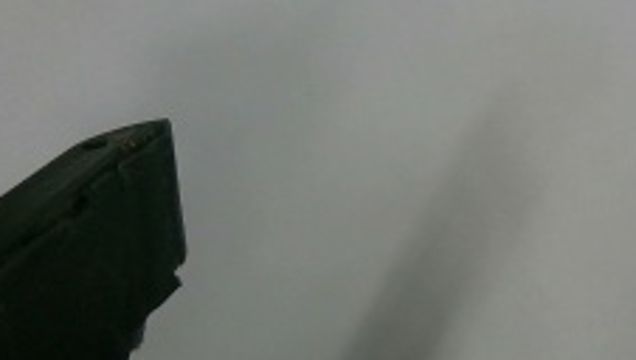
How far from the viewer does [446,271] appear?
188 millimetres

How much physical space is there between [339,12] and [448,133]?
5.9 centimetres

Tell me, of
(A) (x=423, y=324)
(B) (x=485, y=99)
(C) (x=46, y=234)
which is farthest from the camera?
(B) (x=485, y=99)

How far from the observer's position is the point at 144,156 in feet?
0.27

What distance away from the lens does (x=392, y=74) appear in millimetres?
208

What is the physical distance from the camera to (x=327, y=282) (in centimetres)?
18.8

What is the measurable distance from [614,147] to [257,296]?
0.418ft

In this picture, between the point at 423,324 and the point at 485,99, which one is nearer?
the point at 423,324

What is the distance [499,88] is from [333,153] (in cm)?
6.2

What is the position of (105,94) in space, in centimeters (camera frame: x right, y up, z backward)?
(-6.6, 2.8, -20.8)

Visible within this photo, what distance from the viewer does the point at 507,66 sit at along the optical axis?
0.682ft

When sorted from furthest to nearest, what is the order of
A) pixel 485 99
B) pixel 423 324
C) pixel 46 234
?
1. pixel 485 99
2. pixel 423 324
3. pixel 46 234

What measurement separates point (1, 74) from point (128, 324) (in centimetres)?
15.8

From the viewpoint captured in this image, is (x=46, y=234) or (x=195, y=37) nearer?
(x=46, y=234)

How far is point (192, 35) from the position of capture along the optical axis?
0.21m

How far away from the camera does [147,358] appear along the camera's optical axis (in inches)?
7.24

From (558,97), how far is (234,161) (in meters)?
0.11

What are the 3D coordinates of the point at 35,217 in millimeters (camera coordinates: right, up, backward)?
(-29, -4, -70)

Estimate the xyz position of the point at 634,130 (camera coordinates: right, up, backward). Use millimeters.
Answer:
(111, 17, -199)

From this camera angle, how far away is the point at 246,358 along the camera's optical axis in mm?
183

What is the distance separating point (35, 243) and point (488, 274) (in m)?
0.15

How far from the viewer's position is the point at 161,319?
187mm

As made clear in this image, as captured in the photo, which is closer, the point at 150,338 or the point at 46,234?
the point at 46,234
